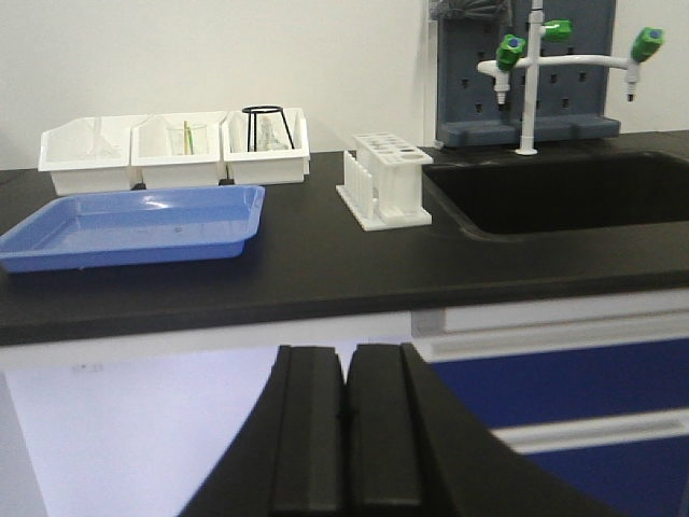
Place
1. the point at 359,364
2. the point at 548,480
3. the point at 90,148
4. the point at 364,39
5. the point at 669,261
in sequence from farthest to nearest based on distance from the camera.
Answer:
1. the point at 364,39
2. the point at 90,148
3. the point at 669,261
4. the point at 359,364
5. the point at 548,480

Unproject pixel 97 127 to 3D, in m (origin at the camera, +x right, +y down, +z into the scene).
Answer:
(-0.531, -0.244, 1.149)

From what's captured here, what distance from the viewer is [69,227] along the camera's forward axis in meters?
0.820

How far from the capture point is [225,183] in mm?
1014

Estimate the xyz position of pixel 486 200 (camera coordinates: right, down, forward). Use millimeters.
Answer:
(295, -86, 1128)

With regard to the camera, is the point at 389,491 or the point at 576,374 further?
the point at 576,374

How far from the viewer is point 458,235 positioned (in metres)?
0.730

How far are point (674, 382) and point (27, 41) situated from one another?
1.326 meters

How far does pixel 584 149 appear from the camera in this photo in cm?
117.0

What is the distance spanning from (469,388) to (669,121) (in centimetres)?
107.1

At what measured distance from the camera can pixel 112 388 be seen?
101.1 cm

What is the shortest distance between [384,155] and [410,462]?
69.8 cm

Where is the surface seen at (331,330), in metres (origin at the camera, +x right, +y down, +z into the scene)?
(-0.017, 0.099, 0.594)

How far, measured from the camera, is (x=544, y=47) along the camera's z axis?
1218mm

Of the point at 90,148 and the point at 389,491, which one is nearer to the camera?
the point at 389,491

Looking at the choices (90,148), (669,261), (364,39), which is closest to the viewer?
(669,261)

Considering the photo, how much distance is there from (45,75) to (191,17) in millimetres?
340

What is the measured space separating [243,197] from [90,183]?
317mm

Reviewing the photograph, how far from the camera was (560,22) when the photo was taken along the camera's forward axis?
106.6 cm

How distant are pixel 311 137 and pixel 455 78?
35.6 cm

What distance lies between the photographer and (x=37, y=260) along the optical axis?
0.647 m

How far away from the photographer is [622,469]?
0.726m
